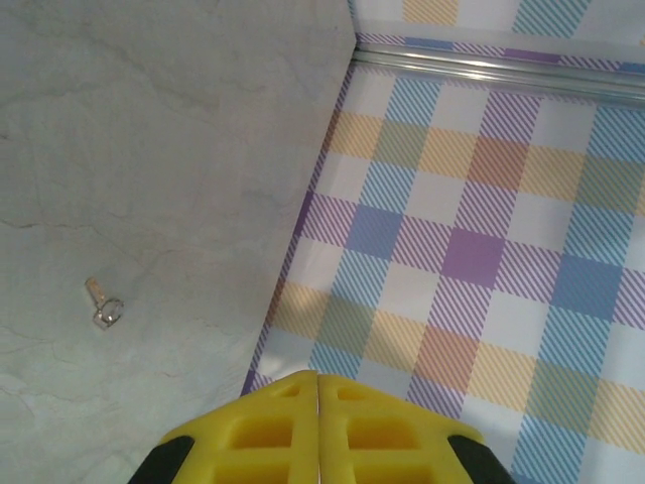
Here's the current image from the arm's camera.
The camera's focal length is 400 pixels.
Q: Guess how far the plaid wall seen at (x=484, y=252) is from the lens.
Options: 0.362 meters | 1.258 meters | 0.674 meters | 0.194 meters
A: 0.674 meters
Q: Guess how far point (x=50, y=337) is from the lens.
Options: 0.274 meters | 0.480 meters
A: 0.274 meters
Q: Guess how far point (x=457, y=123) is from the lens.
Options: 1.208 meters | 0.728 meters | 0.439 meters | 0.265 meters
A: 0.728 meters
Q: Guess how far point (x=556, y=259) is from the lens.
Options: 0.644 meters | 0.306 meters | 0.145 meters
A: 0.644 meters
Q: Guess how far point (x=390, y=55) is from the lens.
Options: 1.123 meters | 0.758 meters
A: 0.758 meters
